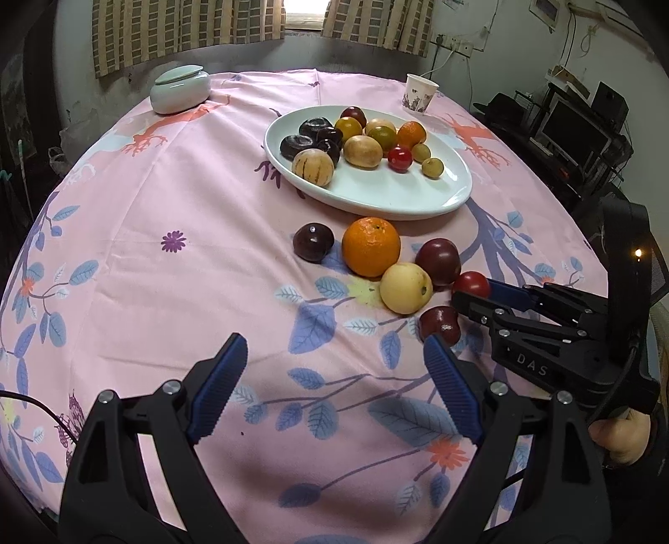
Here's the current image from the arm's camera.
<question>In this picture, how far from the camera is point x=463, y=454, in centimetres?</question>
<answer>12.2 centimetres.</answer>
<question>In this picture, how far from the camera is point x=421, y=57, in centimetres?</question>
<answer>89.1 centimetres.</answer>
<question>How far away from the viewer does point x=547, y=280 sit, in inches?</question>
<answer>9.0 inches.</answer>
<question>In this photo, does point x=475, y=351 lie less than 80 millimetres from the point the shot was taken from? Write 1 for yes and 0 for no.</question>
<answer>0</answer>
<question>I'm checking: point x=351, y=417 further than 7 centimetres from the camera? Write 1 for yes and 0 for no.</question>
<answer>1</answer>
